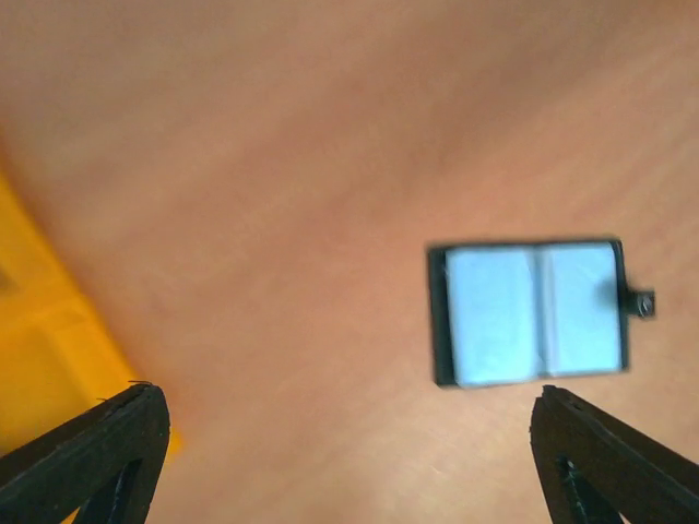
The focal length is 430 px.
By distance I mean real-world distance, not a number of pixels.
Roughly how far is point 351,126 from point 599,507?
27.4 cm

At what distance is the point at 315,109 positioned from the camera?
30.6cm

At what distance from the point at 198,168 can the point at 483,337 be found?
235 mm

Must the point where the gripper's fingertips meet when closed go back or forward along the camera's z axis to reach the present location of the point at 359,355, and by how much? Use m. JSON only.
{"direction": "forward", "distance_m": 0.211}

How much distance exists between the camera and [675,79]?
13.41 inches

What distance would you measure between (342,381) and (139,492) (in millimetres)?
228

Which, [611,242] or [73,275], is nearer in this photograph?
[73,275]

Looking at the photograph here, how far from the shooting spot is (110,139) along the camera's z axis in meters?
0.288

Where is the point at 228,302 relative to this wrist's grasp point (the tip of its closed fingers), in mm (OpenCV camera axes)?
(-82, -3, 201)

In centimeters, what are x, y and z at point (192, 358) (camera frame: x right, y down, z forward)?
(-10.5, 6.9, 29.2)

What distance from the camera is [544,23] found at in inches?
12.93

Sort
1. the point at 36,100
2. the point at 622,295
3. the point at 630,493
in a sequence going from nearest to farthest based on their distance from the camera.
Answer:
the point at 630,493, the point at 36,100, the point at 622,295

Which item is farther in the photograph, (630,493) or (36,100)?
(36,100)

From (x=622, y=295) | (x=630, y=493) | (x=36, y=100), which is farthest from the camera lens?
(x=622, y=295)

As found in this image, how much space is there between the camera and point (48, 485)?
0.196ft

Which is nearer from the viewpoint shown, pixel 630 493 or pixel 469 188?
pixel 630 493

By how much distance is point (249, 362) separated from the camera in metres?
0.297

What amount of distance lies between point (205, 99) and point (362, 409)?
24.5 centimetres

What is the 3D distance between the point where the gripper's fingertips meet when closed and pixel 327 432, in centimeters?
22.6

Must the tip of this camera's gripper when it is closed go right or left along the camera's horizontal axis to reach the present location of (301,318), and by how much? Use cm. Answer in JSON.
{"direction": "left", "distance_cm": 3.2}

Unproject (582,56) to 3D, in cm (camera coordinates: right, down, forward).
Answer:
(18.5, -15.9, 33.2)

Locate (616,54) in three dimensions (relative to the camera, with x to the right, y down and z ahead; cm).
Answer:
(21.4, -16.2, 33.5)

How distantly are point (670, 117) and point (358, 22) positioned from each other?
259 mm

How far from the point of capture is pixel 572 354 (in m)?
0.320

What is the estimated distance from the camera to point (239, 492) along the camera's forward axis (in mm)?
295

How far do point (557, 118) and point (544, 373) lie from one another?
0.641 feet

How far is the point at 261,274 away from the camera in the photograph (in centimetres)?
29.9
